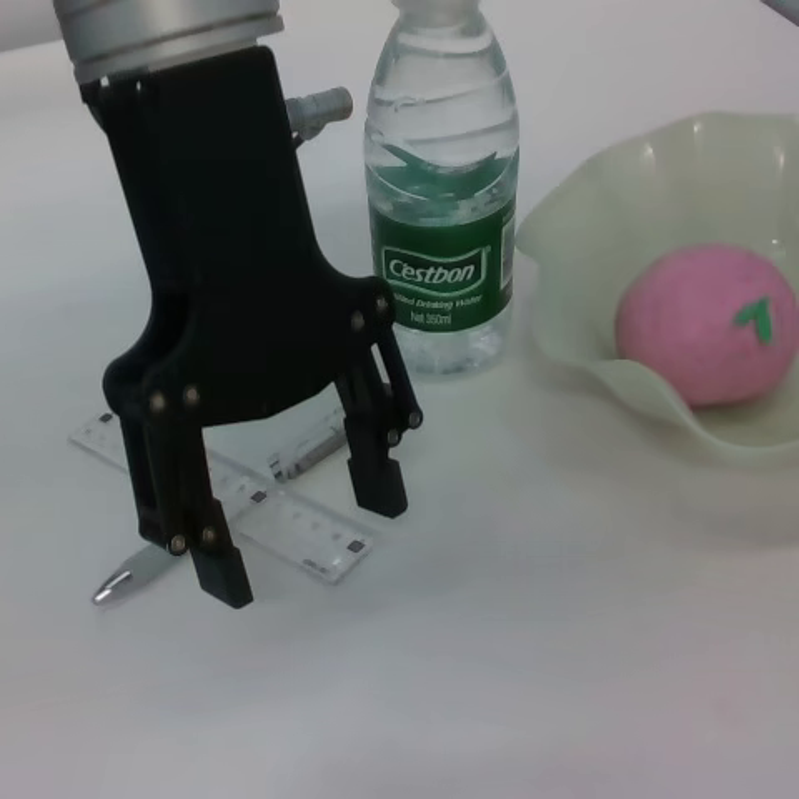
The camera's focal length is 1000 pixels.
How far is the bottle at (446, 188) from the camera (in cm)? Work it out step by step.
Physical span ≈ 5.7 cm
Opposite edges: (367, 188), (516, 188)
Apparent span = 516 − 367 = 149 px
Distance = focal length × physical span ÷ apparent span = 1000 × 5.7 ÷ 149 = 38.3 cm
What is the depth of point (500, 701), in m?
0.328
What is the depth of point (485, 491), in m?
0.394
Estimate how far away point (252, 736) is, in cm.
32.9
